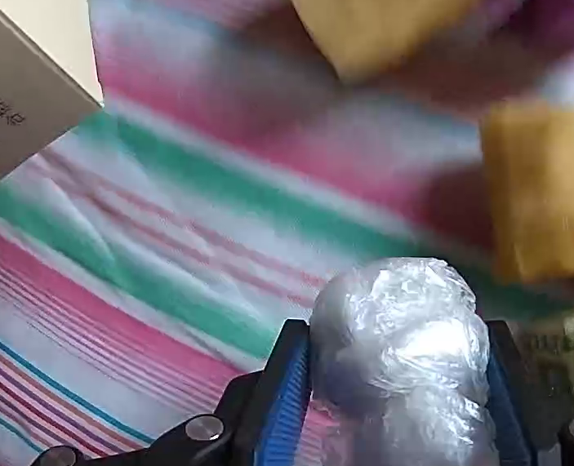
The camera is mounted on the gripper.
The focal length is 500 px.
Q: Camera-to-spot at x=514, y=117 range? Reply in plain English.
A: Looking through the camera, the spot at x=514, y=117 is about 14.0 centimetres away.
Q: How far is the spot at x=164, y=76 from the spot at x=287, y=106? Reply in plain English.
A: A string stretched from the spot at x=164, y=76 to the spot at x=287, y=106 would measure 5.1 centimetres.
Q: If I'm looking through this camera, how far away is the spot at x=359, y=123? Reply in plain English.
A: Along the camera's viewing axis, the spot at x=359, y=123 is 17.7 centimetres out.
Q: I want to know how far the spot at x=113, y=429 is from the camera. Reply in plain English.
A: The distance between the lens and the spot at x=113, y=429 is 17.0 centimetres.
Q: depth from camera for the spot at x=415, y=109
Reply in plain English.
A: The spot at x=415, y=109 is at a depth of 17.7 centimetres.
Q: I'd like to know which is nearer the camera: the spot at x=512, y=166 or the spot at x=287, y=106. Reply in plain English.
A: Depth-wise, of the spot at x=512, y=166 and the spot at x=287, y=106, the nearer is the spot at x=512, y=166.
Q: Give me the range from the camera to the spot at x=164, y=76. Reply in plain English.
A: The estimated depth of the spot at x=164, y=76 from the camera is 18.6 centimetres.
